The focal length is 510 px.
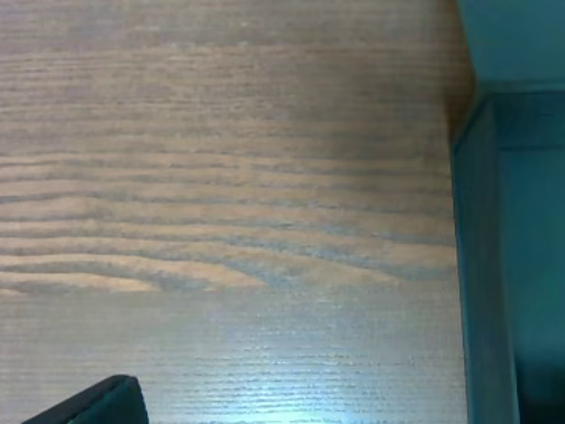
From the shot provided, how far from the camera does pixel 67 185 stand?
313 mm

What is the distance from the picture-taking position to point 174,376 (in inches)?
11.26

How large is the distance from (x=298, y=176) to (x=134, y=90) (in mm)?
110

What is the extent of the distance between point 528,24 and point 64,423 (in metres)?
0.231

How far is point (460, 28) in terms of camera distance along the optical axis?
28.7 centimetres

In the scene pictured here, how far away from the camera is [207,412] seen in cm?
28.0

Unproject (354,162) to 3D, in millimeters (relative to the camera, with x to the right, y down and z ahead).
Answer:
(42, -28, 286)

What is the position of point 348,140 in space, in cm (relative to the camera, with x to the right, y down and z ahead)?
(3.9, -4.1, 28.8)

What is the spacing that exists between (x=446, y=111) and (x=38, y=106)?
23.8cm

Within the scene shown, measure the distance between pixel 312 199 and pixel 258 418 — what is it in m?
0.123

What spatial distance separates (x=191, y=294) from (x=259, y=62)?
13.8 cm

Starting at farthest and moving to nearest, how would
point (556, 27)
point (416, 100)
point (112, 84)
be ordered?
1. point (112, 84)
2. point (416, 100)
3. point (556, 27)

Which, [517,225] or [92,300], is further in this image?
[92,300]

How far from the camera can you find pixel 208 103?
1.003 feet

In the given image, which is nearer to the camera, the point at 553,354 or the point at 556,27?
the point at 556,27

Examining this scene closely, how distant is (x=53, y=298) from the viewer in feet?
0.998

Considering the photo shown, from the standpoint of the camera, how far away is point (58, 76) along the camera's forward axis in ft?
1.063

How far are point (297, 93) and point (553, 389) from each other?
218 millimetres

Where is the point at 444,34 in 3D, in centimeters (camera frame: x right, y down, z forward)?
(9.6, -10.5, 28.8)

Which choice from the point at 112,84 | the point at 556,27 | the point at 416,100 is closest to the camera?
the point at 556,27

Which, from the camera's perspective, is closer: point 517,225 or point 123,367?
point 517,225

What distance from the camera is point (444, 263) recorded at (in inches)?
10.59

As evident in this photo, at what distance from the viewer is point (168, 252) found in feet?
0.973
